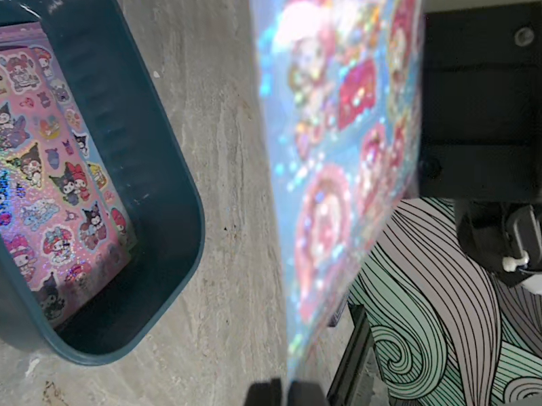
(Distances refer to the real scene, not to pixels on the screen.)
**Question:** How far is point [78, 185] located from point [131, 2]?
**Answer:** approx. 20.4 cm

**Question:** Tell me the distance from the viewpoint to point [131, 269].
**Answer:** approx. 38.7 cm

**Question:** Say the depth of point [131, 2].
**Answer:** approx. 45.3 cm

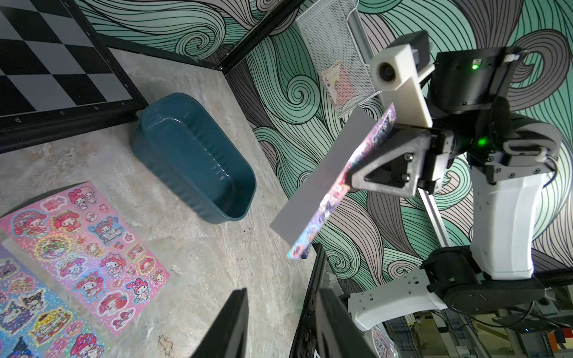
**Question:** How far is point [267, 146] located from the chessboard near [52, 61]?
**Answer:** approx. 57.1 cm

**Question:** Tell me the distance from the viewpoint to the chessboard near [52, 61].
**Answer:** approx. 25.6 cm

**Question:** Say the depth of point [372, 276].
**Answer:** approx. 80.9 cm

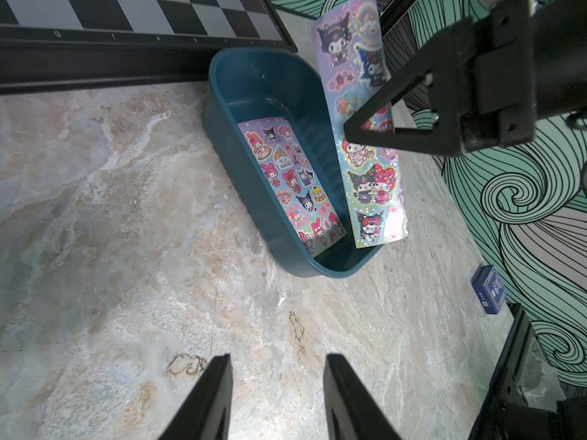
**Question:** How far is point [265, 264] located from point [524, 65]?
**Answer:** approx. 23.3 cm

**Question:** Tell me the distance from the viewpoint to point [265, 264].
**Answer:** approx. 26.6 cm

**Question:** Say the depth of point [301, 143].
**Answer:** approx. 35.9 cm

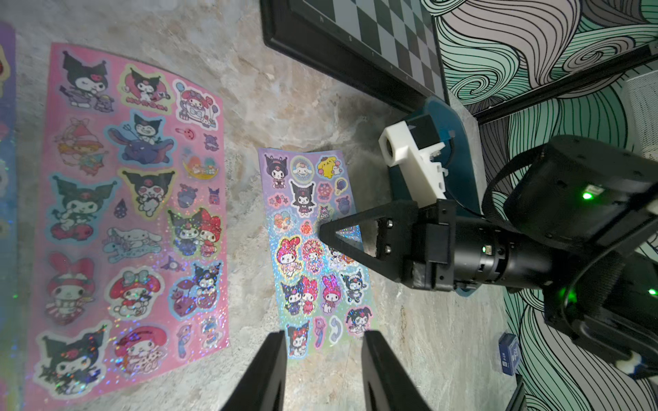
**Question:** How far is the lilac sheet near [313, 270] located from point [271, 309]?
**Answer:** approx. 4.9 cm

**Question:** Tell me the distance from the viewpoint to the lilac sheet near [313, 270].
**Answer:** approx. 21.4 cm

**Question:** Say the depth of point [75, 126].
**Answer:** approx. 12.4 cm

